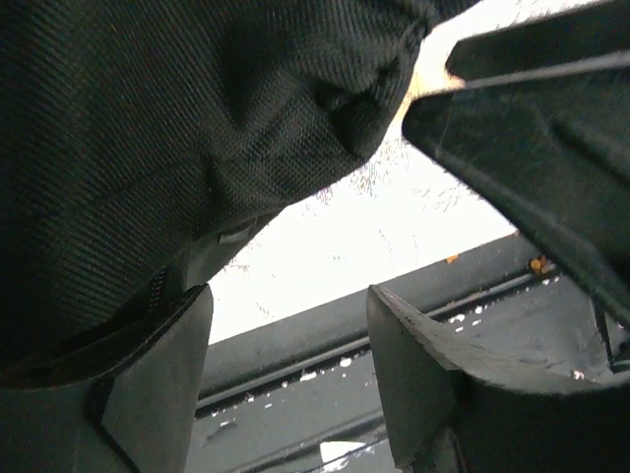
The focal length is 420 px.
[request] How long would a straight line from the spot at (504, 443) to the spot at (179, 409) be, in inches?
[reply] 3.1 in.
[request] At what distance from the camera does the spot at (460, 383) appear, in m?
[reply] 0.067 m.
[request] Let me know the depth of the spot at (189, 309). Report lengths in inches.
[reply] 4.6 in.
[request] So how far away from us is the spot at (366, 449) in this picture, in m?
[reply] 0.281 m.
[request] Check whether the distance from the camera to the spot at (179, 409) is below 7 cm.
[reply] No.
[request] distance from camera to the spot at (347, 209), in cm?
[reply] 26.7 cm.
